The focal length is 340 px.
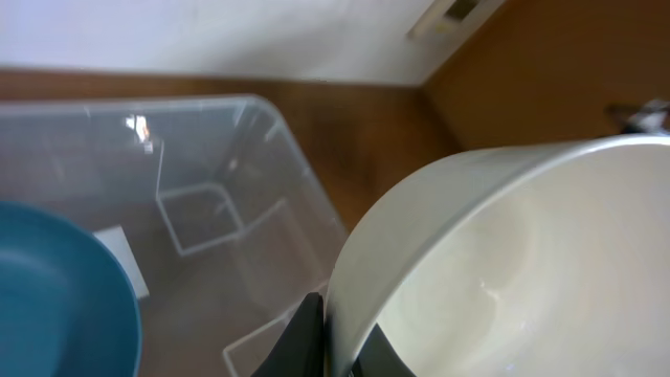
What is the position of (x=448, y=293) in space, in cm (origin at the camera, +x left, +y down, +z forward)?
(-4.4, 4.1, 13.3)

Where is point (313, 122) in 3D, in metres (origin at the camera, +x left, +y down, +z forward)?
(0.038, -0.113, 0.571)

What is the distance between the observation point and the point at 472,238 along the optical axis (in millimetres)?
129

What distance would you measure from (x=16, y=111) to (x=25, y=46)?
0.214m

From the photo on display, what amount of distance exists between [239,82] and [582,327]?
20.24 inches

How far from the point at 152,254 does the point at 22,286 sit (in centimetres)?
9.8

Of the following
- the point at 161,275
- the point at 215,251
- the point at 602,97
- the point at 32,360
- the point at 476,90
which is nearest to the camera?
the point at 32,360

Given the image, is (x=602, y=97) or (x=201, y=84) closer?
(x=201, y=84)

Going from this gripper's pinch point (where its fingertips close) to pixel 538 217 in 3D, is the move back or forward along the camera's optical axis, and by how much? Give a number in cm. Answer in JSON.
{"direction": "forward", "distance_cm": 3.0}

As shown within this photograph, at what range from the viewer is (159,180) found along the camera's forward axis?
33.8 centimetres

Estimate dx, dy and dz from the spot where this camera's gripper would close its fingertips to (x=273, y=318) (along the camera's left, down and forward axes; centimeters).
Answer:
(6.6, 10.4, 26.7)

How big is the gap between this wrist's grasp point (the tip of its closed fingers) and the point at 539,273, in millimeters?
89

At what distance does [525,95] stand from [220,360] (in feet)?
2.440

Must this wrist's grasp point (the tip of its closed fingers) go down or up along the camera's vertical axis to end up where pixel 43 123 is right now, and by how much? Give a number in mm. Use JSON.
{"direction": "up", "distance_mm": 76}

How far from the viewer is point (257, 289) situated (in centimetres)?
36.8

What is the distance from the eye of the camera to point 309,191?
303 mm

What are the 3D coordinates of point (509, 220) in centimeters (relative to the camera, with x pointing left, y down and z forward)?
(-6.5, 1.2, 12.8)

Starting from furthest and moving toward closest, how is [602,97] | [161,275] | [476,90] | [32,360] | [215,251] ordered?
[476,90] → [602,97] → [215,251] → [161,275] → [32,360]

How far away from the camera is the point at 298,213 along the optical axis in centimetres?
31.6

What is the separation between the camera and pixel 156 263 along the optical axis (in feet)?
1.073

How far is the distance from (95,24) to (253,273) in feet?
1.045

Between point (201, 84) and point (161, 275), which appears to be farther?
point (201, 84)

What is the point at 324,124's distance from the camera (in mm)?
584

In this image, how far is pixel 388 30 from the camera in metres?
0.614

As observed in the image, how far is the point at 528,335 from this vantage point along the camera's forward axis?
135 mm

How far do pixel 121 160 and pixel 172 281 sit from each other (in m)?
0.122

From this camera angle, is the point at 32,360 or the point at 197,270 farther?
the point at 197,270
